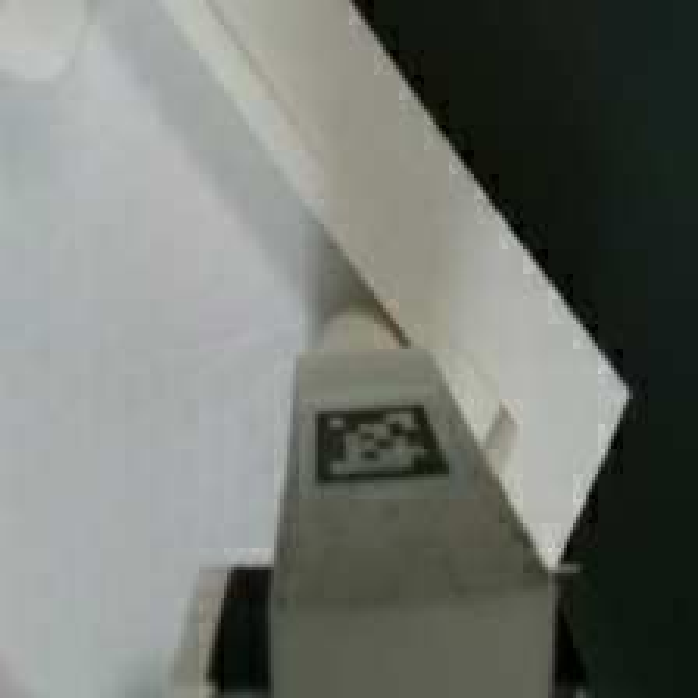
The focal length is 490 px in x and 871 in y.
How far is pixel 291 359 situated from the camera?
14.7 centimetres

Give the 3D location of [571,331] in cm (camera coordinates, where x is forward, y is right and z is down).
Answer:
(12.1, 5.3, -0.2)

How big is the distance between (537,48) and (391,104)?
5.3 cm

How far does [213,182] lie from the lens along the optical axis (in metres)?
0.142

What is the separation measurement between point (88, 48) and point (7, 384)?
0.062 m

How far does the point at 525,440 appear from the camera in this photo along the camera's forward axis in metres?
0.122

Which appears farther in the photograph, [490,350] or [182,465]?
[182,465]

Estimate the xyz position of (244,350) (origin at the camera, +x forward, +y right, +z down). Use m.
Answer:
(0.147, -0.033, 0.001)

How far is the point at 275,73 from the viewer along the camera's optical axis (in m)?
0.115

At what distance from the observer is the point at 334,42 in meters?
0.114

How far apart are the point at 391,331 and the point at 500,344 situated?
1.08 inches

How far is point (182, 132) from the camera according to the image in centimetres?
14.1

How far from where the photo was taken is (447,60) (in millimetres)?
141

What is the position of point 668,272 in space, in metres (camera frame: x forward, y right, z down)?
(0.146, 0.093, -0.012)

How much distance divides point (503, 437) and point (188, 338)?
91 millimetres

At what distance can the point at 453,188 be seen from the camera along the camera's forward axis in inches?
4.61

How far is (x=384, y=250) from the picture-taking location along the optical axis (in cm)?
11.9

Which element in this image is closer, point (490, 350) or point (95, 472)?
point (490, 350)

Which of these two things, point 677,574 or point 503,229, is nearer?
point 503,229

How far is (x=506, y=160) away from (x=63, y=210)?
12.9cm

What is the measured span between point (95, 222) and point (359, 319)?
79 mm
